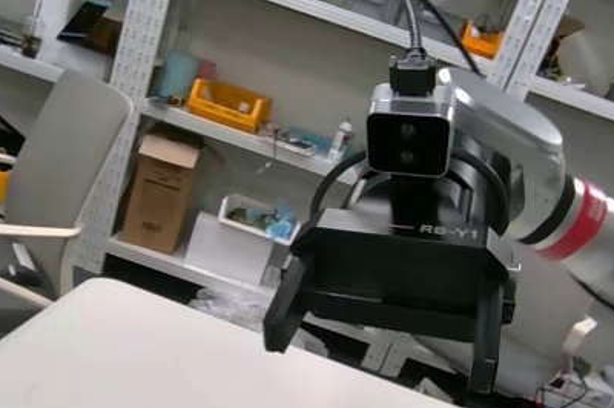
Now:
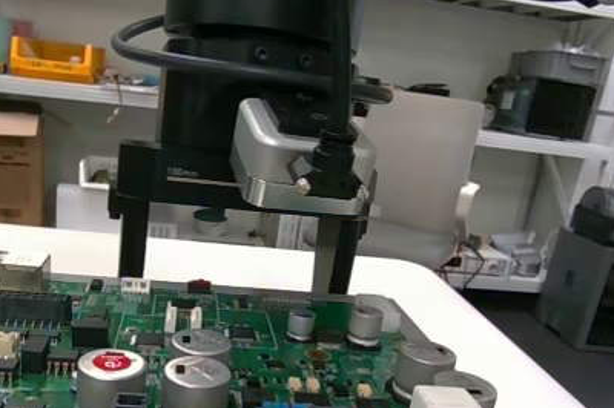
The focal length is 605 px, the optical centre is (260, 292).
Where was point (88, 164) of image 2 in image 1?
[230, 202]
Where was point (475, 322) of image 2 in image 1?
out of view
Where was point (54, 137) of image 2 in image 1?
[207, 169]
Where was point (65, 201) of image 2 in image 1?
[201, 228]
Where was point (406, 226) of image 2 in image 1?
[511, 338]
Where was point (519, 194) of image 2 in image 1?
out of view
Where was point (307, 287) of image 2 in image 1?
out of view
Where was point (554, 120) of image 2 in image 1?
out of view
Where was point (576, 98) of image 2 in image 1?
out of view
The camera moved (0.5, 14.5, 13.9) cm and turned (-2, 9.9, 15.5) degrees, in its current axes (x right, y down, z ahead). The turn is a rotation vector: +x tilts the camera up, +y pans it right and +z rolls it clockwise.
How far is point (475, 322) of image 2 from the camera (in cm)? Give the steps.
In image 1: out of view, so can't triangulate
Depth by eye ≈ 72.1 cm
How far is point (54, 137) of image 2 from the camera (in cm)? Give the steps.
In image 1: (207, 169)
Lens distortion: small
Without the rotation = (207, 169) rotated by (2, -9.9, -15.5) degrees = (64, 176)
Shift in y = 176 − 137 = 39 px
Pixels from centre = 176 − 292 = -116 px
Depth = (focal length × move down − pixels from centre × move ahead) / shift = (605 × 14.5 − (-116) × 13.9) / 39 = (8772.5 − (-1612.4)) / 39 = 10384.9 / 39 = 266.3 cm
